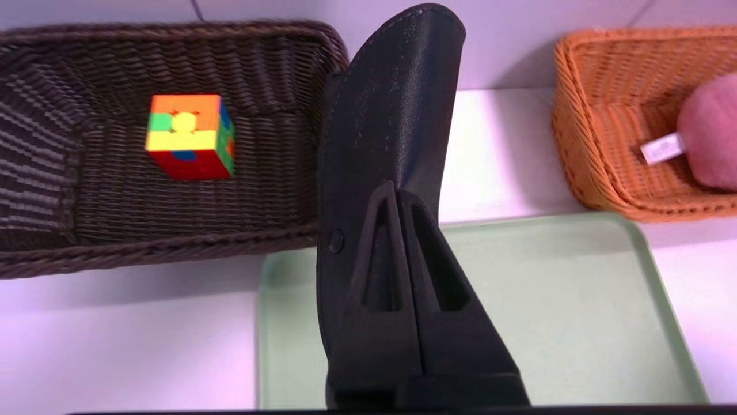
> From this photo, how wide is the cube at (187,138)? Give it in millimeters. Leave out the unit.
73
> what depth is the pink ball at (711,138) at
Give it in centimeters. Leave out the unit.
37.1
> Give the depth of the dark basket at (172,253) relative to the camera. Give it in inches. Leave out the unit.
10.4
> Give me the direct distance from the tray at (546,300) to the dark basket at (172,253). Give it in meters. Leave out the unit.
0.330
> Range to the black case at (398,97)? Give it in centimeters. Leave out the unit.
12.0
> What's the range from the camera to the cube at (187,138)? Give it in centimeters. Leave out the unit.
30.5
